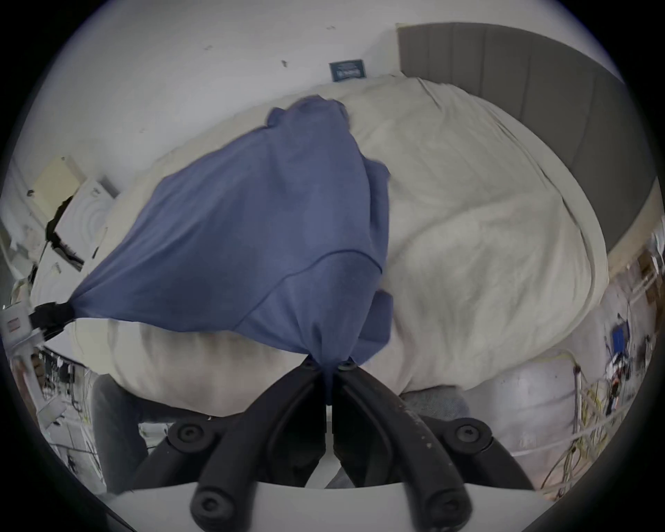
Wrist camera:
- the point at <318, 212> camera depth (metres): 0.21
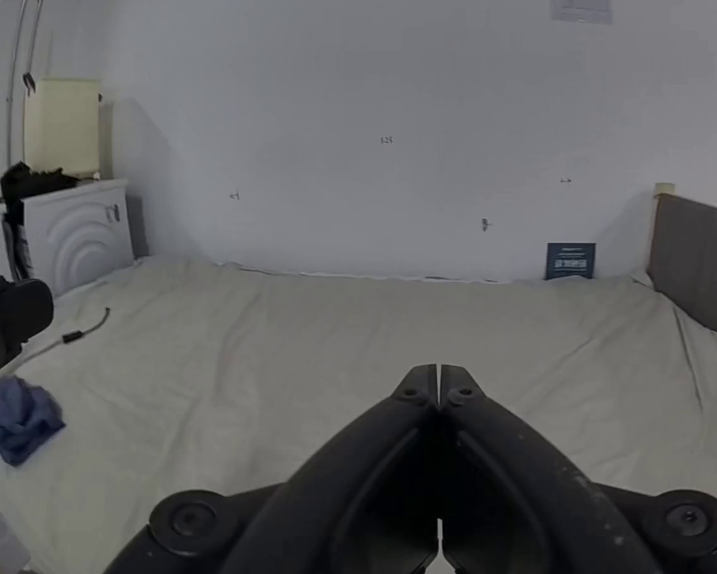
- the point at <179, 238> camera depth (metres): 1.57
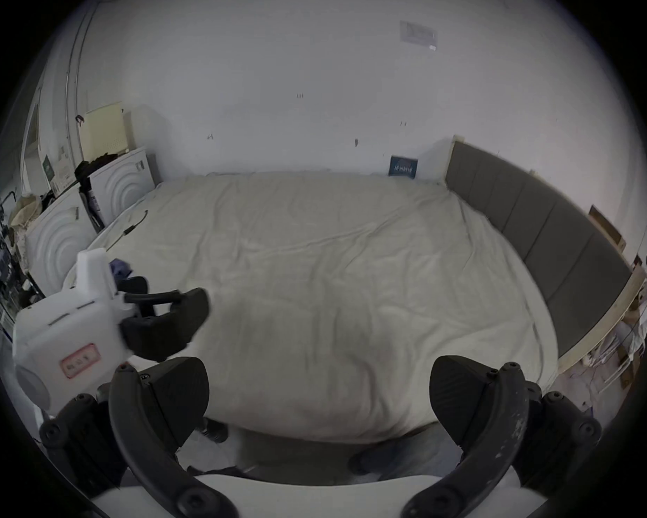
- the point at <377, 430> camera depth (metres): 0.23
